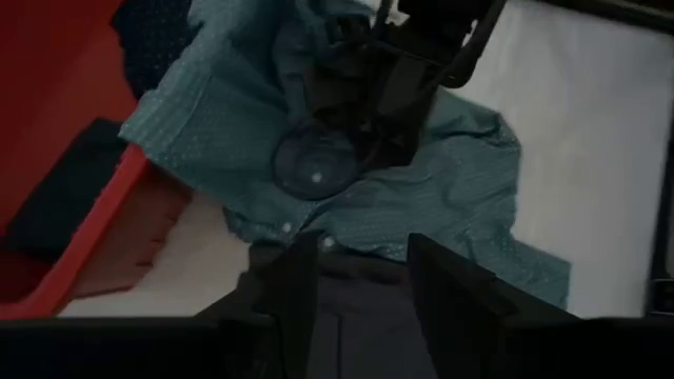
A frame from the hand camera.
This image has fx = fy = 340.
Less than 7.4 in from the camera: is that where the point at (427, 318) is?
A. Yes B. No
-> A
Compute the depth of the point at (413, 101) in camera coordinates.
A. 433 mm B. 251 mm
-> B
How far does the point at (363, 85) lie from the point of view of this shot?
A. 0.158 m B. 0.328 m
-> B
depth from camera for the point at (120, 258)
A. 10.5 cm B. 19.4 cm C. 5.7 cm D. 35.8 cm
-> D
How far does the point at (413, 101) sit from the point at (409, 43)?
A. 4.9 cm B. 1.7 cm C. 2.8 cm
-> A
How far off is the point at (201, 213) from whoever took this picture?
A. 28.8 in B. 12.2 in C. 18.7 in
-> C
